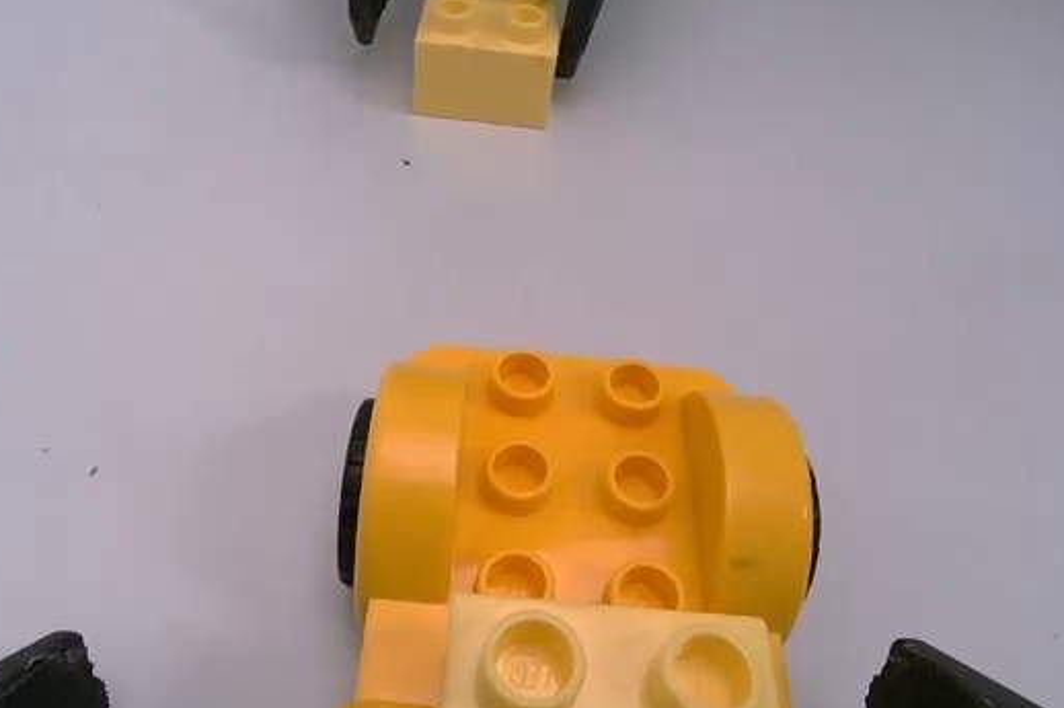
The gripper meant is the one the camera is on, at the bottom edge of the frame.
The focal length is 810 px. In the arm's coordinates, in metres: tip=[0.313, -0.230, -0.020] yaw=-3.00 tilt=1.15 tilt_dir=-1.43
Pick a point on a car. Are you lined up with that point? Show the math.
Car: at (580, 442)
Where the gripper would land if it went straight down: (483, 682)
Error right in the picture ≈ 0.014 m
Error up in the picture ≈ 0.033 m
Picture right, in the arm's axes = (cos(yaw), sin(yaw)) = (cos(-3.00), sin(-3.00)) = (-0.990, -0.141)
Picture up, in the arm's axes = (-sin(yaw), cos(yaw)) = (0.141, -0.990)
Move = error right · picture right + error up · picture up = 0.014 · (-0.990, -0.141) + 0.033 · (0.141, -0.990) = (-0.009, -0.035) m
New position = tip + move = (0.313, -0.230) + (-0.009, -0.035) = (0.304, -0.265) m
Length of the move = √((-0.009)² + (-0.035)²) = 0.036 m
Lined up (within 0.02 m)? 0.036 ≥ 0.02, so no
